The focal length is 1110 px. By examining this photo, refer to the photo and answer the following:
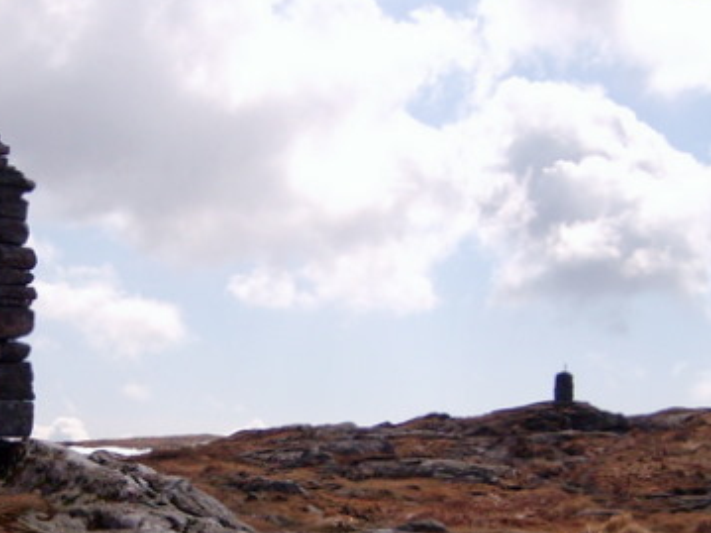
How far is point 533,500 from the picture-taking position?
94.2 ft

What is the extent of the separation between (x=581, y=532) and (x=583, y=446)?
19163 mm

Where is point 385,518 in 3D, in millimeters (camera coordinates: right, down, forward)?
(576, 4775, 21007)

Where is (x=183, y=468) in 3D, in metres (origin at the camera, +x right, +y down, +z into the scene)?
(-4.59, 5.42, 29.25)

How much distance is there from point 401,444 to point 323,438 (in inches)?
116

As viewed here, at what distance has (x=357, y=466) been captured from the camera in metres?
34.5

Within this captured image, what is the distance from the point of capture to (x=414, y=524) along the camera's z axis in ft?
58.8

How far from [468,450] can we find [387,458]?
4173mm

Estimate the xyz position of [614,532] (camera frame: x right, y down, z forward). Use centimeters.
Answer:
(458, 474, 2020)

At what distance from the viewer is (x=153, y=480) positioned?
13.9 meters

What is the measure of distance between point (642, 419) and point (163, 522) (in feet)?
122

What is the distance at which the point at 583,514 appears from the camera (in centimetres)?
2603

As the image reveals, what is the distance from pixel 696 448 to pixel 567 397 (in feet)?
37.1

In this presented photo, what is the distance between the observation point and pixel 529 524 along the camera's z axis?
933 inches

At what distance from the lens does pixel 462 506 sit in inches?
1052

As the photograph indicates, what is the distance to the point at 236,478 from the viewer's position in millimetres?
25154

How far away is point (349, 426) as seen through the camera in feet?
153

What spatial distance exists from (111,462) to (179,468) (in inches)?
579
